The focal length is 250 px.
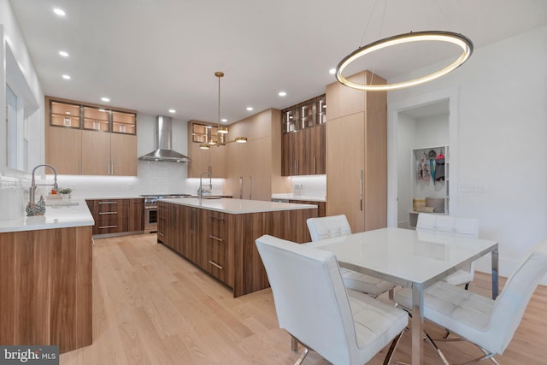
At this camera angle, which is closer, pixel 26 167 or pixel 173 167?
pixel 26 167

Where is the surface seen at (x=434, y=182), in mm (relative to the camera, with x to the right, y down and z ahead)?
(3600, 0, 5652)

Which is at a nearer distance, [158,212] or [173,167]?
[158,212]

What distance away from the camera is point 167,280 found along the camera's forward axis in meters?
2.92

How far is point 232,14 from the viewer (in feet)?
8.39

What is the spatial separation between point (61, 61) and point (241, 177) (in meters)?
4.04

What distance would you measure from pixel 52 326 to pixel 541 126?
4801 millimetres

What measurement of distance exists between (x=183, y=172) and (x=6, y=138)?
425cm

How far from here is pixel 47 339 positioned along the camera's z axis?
158cm

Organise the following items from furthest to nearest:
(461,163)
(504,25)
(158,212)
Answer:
(158,212)
(461,163)
(504,25)

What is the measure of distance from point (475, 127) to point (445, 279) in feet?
7.80

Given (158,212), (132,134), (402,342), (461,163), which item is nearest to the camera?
(402,342)

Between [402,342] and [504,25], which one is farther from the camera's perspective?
[504,25]

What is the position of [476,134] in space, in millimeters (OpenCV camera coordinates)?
(2619, -618, 3264)

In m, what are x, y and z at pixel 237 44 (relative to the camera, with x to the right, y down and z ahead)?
(-0.45, -1.69, 3.12)

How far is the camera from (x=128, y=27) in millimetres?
2768

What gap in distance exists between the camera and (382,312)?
129 centimetres

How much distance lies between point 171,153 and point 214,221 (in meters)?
3.93

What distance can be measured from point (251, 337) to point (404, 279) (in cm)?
126

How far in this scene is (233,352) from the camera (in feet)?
5.46

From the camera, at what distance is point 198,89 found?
452 centimetres

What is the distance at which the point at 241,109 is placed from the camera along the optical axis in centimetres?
585

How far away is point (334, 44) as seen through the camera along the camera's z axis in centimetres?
312
